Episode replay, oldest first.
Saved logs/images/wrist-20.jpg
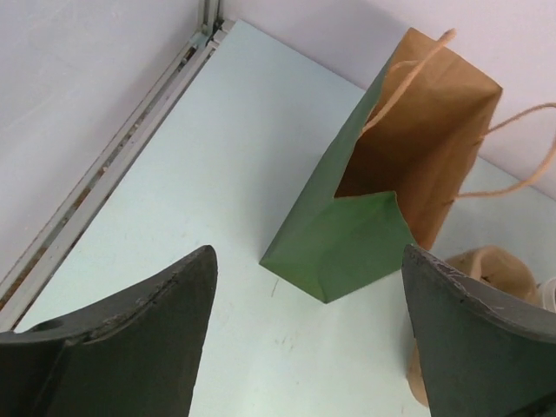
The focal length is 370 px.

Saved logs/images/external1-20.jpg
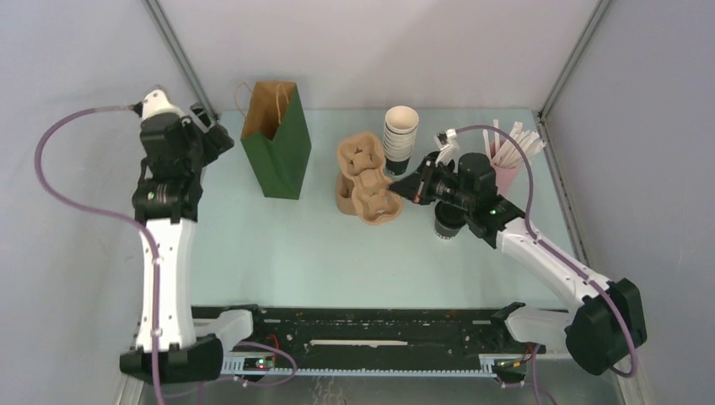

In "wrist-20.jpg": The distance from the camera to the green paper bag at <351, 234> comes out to 0.345 metres.
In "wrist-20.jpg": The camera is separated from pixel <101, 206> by 0.501 metres.
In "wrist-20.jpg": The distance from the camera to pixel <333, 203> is 0.285 metres.
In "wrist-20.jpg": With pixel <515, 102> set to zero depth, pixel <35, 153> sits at -0.126 metres.
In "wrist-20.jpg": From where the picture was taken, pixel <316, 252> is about 0.398 metres away.
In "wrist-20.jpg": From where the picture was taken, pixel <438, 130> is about 0.432 metres away.
